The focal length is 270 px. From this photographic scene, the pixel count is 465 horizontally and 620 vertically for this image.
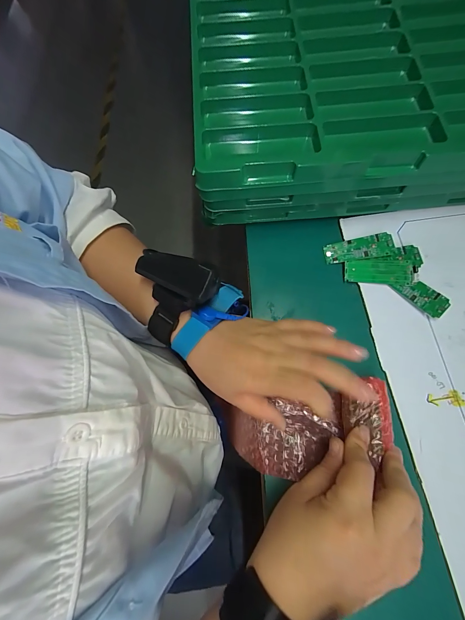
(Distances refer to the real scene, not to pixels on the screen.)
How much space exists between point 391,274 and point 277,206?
0.145m

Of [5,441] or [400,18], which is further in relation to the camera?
[400,18]

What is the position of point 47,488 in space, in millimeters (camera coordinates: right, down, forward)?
(-88, 85, 128)

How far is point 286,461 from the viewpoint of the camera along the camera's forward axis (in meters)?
0.245

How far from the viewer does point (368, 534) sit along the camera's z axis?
0.171m

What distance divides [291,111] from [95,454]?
34.8 cm

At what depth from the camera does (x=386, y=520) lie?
175 millimetres

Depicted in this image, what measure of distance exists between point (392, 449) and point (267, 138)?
0.308 metres

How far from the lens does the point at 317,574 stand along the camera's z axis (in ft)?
0.564

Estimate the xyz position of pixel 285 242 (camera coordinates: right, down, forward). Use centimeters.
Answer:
(6.6, -8.5, 33.8)

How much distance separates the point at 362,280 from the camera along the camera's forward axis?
0.297 metres

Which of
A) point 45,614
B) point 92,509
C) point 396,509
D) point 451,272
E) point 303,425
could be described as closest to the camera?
point 45,614

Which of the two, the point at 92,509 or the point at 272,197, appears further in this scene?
the point at 272,197

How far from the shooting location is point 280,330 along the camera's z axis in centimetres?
24.3

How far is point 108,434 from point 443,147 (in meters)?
0.357

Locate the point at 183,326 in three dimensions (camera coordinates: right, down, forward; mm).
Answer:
(-44, 15, 242)

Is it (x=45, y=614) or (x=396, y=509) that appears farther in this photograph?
(x=396, y=509)

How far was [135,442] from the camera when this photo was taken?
0.160 metres

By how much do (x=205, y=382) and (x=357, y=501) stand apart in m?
0.142

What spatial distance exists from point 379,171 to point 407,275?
0.111 metres

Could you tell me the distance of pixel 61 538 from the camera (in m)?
0.119

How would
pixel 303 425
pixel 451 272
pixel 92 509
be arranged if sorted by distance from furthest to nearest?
pixel 451 272
pixel 303 425
pixel 92 509

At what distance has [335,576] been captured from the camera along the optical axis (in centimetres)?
17.2
